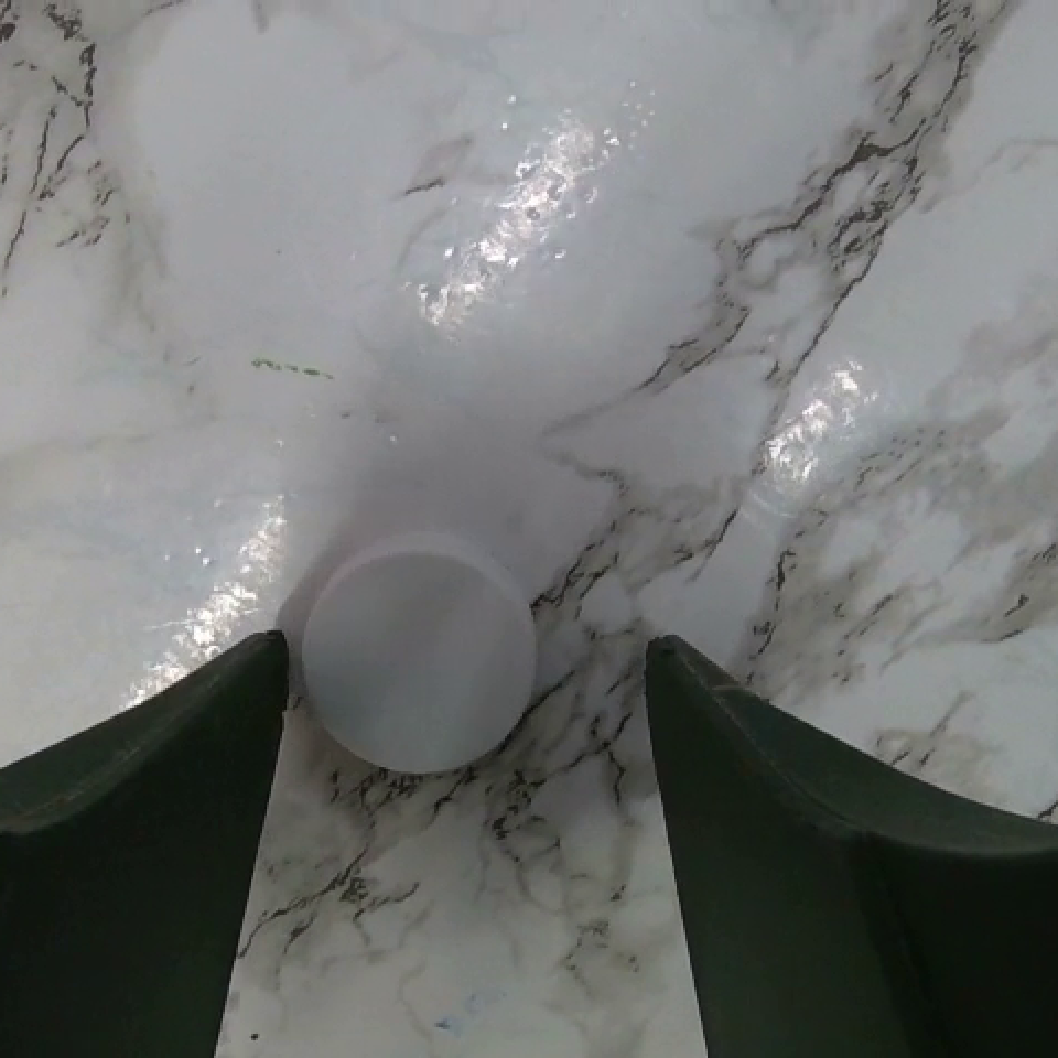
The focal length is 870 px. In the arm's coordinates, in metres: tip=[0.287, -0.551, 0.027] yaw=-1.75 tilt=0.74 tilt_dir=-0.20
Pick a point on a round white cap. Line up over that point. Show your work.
Round white cap: at (419, 655)
Going straight down, the gripper lands at: (465, 646)
Gap right in the picture ≈ -0.008 m
Gap up in the picture ≈ -0.001 m
Picture right, in the arm's axes = (cos(yaw), sin(yaw)) = (cos(-1.75), sin(-1.75)) = (-0.178, -0.984)
Picture up, in the arm's axes = (-sin(yaw), cos(yaw)) = (0.984, -0.178)
Move = gap right × picture right + gap up × picture up = -0.008 × (-0.178, -0.984) + (-0.001) × (0.984, -0.178) = (0.000, 0.008) m
Goal = tip + move = (0.287, -0.551) + (0.000, 0.008) = (0.287, -0.543) m
Length of the move = √(0.000² + 0.008²) = 0.008 m
Already lined up (within 0.02 m)? 0.008 < 0.02, so yes
